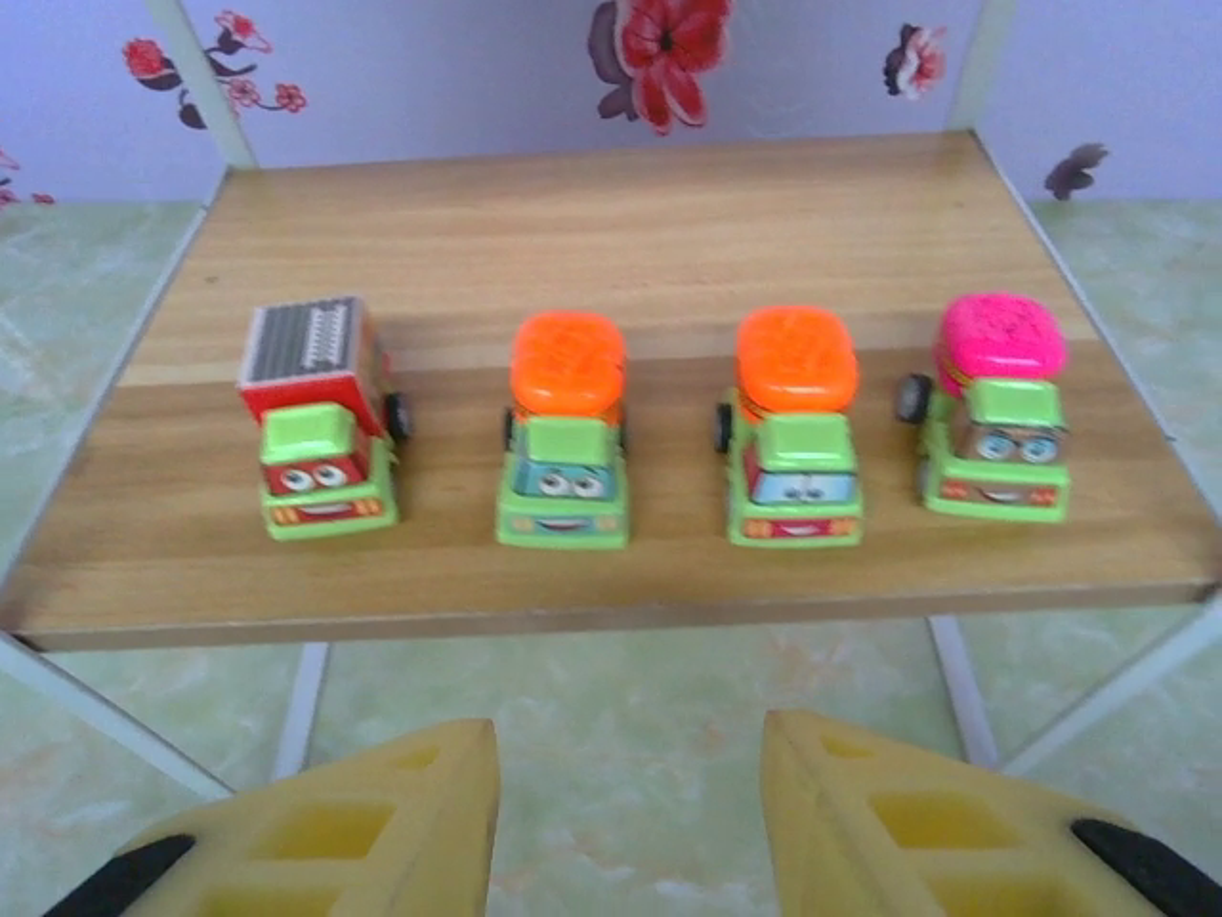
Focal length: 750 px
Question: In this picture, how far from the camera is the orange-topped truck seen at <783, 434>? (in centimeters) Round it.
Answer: Approximately 16 cm.

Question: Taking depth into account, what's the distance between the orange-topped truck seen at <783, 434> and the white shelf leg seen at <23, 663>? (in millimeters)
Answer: Approximately 182 mm.

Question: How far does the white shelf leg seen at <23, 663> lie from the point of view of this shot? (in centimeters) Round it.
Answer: Approximately 17 cm.

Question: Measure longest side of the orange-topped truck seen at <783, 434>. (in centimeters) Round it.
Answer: Approximately 5 cm.

